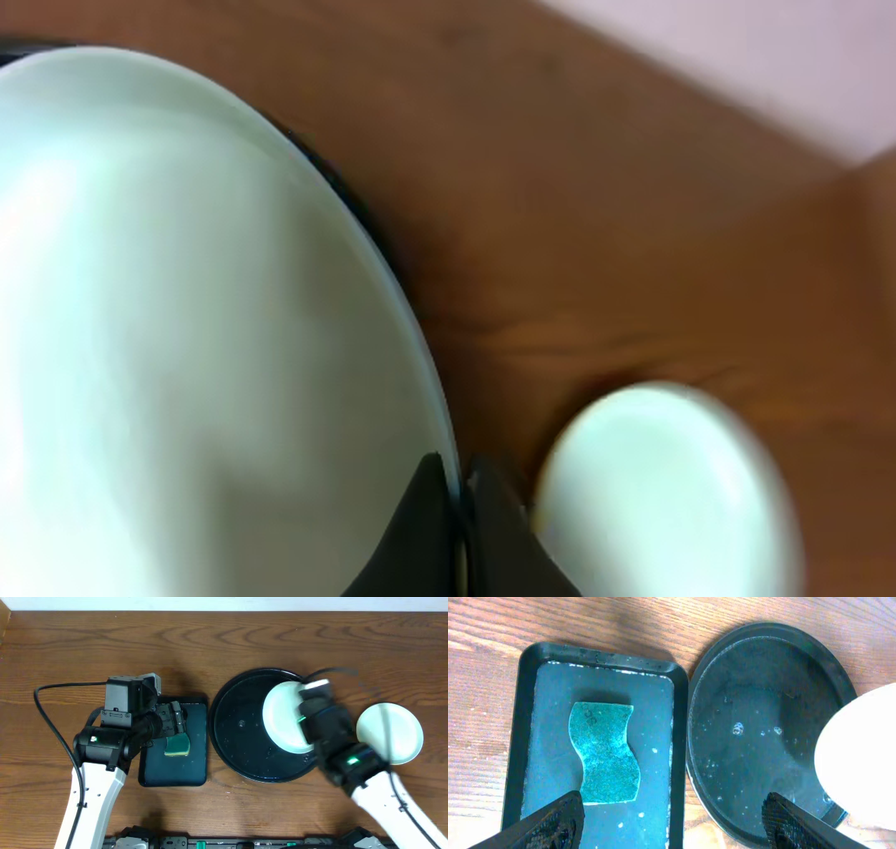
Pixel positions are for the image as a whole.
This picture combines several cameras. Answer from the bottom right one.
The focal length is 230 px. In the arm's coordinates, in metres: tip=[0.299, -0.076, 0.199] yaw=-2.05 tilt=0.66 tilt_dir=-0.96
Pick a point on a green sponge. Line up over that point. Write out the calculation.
Green sponge: pixel (604, 764)
Going straight down, the gripper lands at: (619, 769)
Gap right in the picture ≈ -0.018 m
Gap up in the picture ≈ 0.006 m
Picture right, in the arm's axes = (cos(yaw), sin(yaw)) = (cos(-2.05), sin(-2.05)) = (-0.461, -0.887)
Picture up, in the arm's axes = (-sin(yaw), cos(yaw)) = (0.887, -0.461)
Move = gap right * picture right + gap up * picture up = -0.018 * (-0.461, -0.887) + 0.006 * (0.887, -0.461) = (0.014, 0.013) m
Target = tip + move = (0.299, -0.076) + (0.014, 0.013) = (0.313, -0.063) m
Distance to move = sqrt(0.014^2 + 0.013^2) = 0.019 m
Already lined up (within 0.02 m)? 0.019 < 0.02, so yes
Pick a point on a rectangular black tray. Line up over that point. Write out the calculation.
Rectangular black tray: pixel (651, 723)
Going straight down, the gripper lands at: (619, 769)
Gap right in the picture ≈ 0.042 m
Gap up in the picture ≈ 0.059 m
Picture right, in the arm's axes = (cos(yaw), sin(yaw)) = (cos(-2.05), sin(-2.05)) = (-0.461, -0.887)
Picture up, in the arm's axes = (-sin(yaw), cos(yaw)) = (0.887, -0.461)
Move = gap right * picture right + gap up * picture up = 0.042 * (-0.461, -0.887) + 0.059 * (0.887, -0.461) = (0.033, -0.064) m
Target = tip + move = (0.299, -0.076) + (0.033, -0.064) = (0.332, -0.140) m
Distance to move = sqrt(0.033^2 + (-0.064)^2) = 0.072 m
Already lined up (within 0.02 m)? 0.072 >= 0.02, so no
